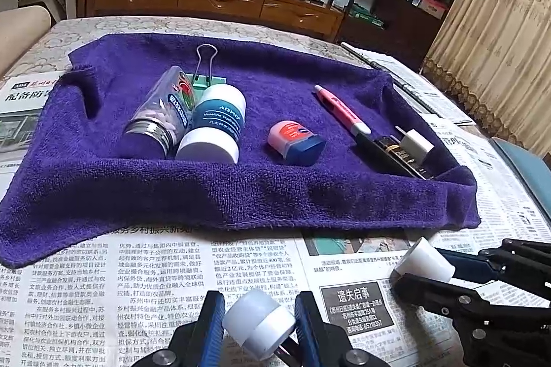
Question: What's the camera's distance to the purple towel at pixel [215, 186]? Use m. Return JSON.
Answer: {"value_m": 0.144}

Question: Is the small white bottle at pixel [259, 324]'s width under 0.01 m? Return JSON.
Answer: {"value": false}

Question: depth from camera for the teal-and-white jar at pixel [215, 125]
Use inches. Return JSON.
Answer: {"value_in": 6.4}

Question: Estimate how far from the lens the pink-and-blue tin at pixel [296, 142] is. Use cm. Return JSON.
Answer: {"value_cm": 20.1}

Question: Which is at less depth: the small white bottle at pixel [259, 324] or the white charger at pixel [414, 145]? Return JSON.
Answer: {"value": "small white bottle"}

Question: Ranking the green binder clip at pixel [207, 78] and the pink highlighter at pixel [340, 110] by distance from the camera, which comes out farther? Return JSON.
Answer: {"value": "pink highlighter"}

